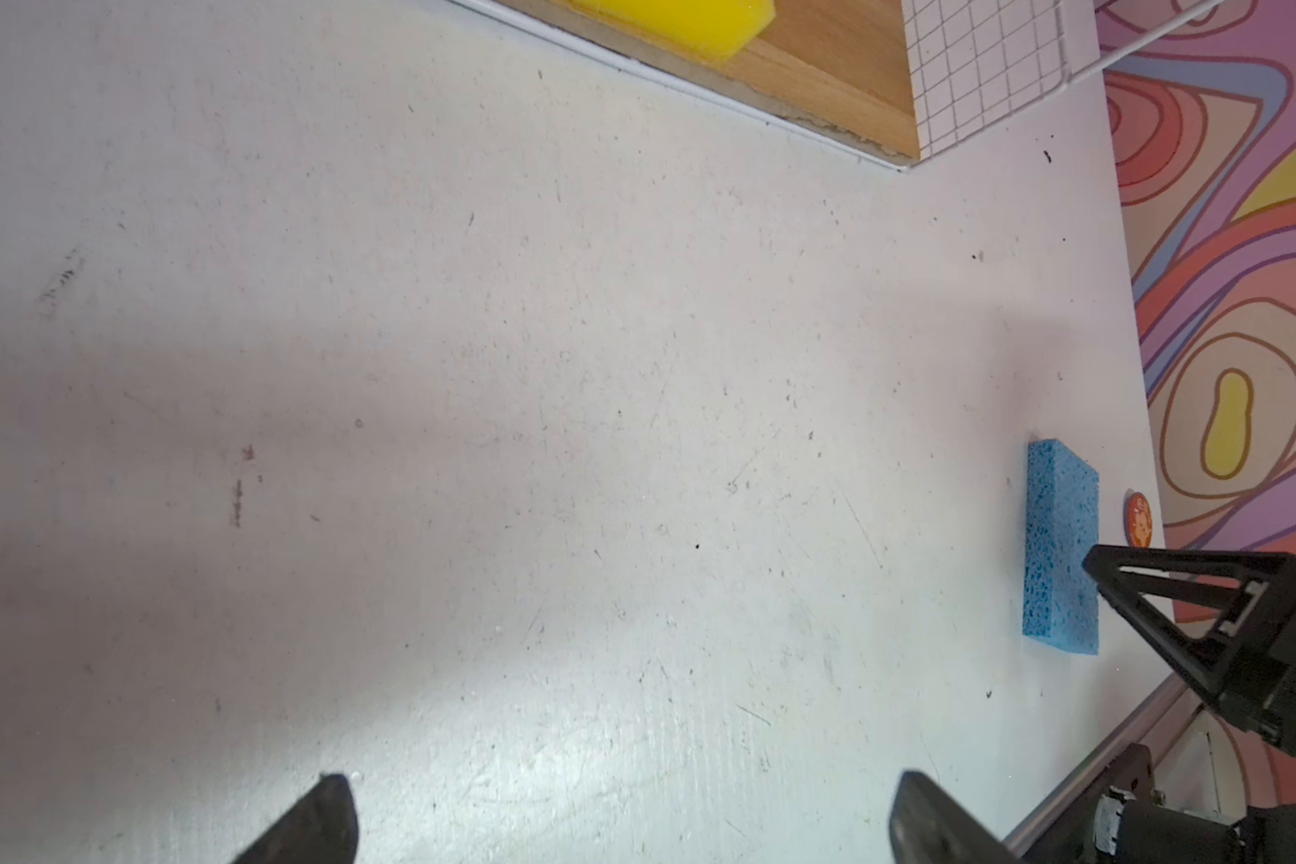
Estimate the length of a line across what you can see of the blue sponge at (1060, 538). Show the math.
Actual span ~ 12.3 cm
Endpoints: (1060, 442), (1060, 648)
Apparent span = 648 - 442 = 206 px
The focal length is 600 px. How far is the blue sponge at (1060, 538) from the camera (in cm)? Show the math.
Depth = focal length * actual span / apparent span = 600 * 12.3 / 206 = 35.8 cm
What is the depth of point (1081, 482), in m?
0.40
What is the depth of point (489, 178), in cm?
18.5
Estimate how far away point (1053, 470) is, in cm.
38.1
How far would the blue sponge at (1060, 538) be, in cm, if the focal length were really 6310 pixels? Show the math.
Depth = focal length * actual span / apparent span = 6310 * 12.3 / 206 = 376.8 cm
